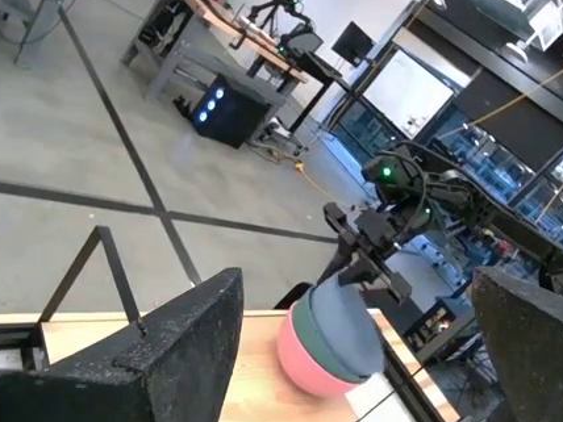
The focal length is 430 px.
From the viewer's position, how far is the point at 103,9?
4200 mm

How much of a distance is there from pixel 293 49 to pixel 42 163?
2.204 meters

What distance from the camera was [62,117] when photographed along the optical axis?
242.7 cm

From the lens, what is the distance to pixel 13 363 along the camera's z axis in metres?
0.444

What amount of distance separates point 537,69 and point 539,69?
0.078 ft

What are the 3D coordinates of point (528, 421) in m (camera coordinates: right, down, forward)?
(0.049, 0.042, 0.079)

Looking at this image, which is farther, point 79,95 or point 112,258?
point 79,95

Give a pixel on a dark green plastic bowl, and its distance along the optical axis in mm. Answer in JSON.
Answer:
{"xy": [308, 321], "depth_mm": 561}

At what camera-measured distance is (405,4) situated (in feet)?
14.839

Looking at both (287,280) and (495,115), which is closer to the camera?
(287,280)

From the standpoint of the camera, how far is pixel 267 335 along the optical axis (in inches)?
25.35

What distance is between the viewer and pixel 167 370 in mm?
66

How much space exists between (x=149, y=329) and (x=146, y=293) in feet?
6.125

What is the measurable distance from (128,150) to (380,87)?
2.920 m

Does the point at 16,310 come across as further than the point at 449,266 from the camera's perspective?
No

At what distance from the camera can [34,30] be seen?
2529 millimetres

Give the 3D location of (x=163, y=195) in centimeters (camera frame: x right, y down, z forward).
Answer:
(-65.8, -8.9, 247.9)

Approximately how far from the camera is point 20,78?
246.2 centimetres
